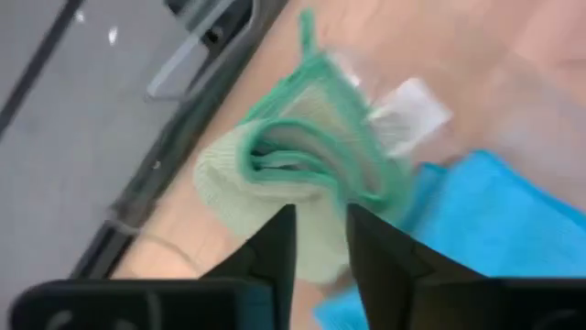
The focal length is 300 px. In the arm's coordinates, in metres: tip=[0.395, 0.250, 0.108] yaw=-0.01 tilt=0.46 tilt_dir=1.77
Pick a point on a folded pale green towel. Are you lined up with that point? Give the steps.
Folded pale green towel: at (293, 174)
Spot straight below the gripper: (324, 209)
Gap right in the picture ≈ -0.012 m
Gap up in the picture ≈ 0.018 m
Picture right, in the arm's axes = (cos(yaw), sin(yaw)) = (cos(-0.01), sin(-0.01)) = (1.000, -0.010)
Picture up, in the arm's axes = (-sin(yaw), cos(yaw)) = (0.010, 1.000)
Move = gap right * picture right + gap up * picture up = -0.012 * (1.000, -0.010) + 0.018 * (0.010, 1.000) = (-0.012, 0.018) m
Target = tip + move = (0.395, 0.250) + (-0.012, 0.018) = (0.383, 0.268) m
Length of the move = sqrt((-0.012)^2 + 0.018^2) = 0.022 m
Lined up (within 0.02 m)? 0.022 >= 0.02, so no
